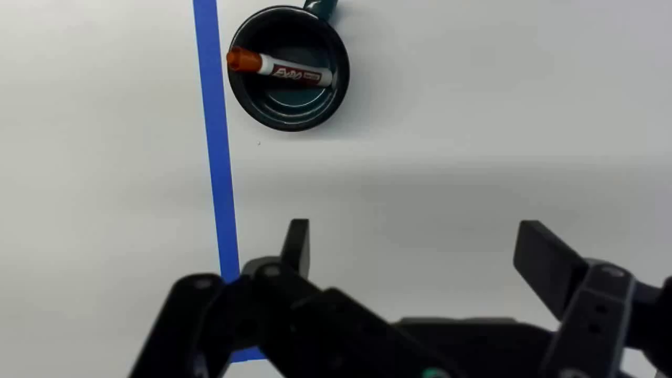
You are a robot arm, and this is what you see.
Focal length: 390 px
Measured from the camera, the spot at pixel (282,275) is 113 mm away.
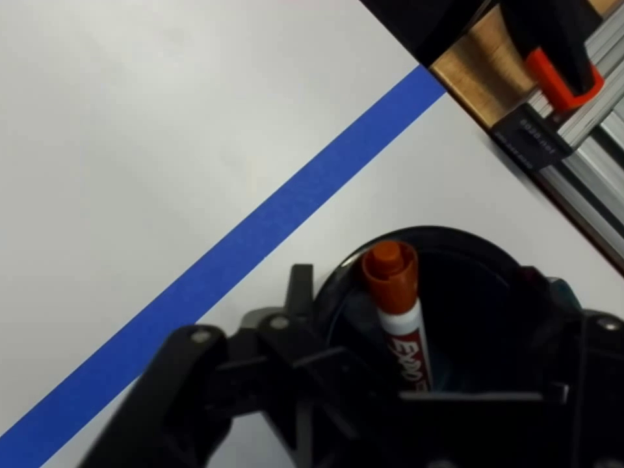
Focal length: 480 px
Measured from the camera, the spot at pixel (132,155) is 264 mm away.
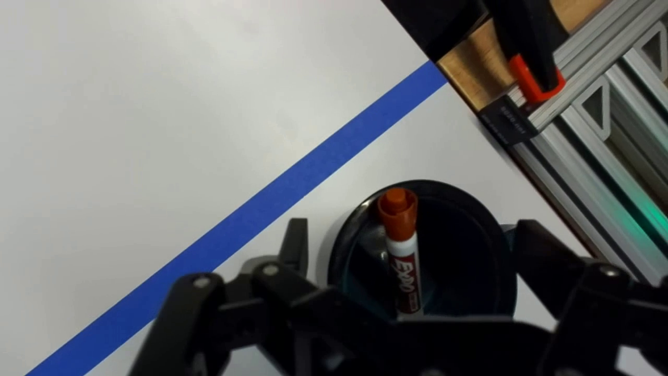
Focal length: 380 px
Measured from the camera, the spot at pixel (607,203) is 283 mm away.
